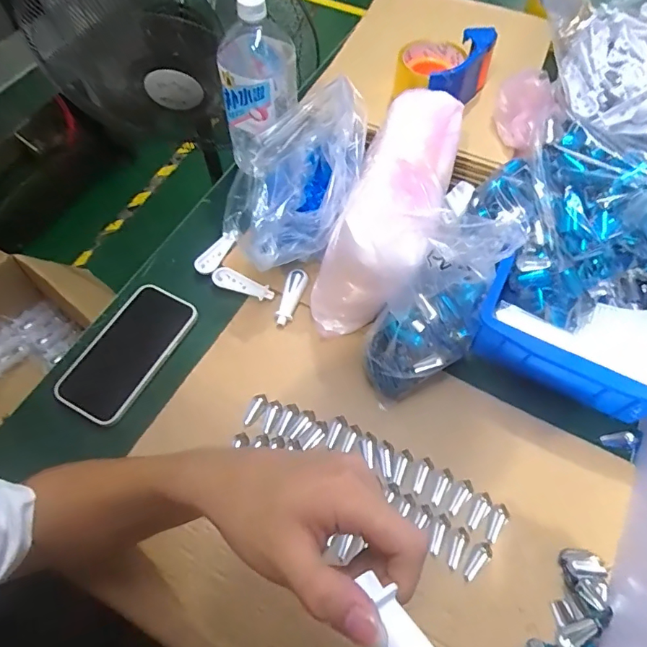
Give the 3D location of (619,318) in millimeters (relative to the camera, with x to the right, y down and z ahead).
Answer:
(346, -6, 558)

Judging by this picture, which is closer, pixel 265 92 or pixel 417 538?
pixel 417 538

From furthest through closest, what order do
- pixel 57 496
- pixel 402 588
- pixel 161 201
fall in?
pixel 161 201 > pixel 57 496 > pixel 402 588

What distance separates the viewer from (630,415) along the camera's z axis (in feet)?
1.658

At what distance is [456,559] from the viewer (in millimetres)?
449

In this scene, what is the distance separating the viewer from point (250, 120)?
0.598 m

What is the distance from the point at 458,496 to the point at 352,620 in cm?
30.5

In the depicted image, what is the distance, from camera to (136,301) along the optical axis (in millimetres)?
566

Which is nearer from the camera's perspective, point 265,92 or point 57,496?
point 57,496

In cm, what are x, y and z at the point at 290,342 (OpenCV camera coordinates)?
(-3.8, 2.2, 55.6)

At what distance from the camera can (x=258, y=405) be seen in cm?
51.5

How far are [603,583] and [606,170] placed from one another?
15.88 inches

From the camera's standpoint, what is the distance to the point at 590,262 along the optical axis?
20.99 inches

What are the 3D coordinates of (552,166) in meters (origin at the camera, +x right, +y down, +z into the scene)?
(0.251, -0.172, 0.524)

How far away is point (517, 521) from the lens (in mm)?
474

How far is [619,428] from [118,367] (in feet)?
1.776

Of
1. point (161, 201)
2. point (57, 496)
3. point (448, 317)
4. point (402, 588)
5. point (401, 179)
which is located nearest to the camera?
point (402, 588)

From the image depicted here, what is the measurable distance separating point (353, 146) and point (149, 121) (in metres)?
0.650

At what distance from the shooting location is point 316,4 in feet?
7.210

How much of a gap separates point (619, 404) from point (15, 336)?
958mm

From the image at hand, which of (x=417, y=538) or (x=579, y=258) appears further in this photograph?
(x=579, y=258)

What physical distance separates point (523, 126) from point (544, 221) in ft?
0.598

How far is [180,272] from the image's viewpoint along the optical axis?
1.976 ft
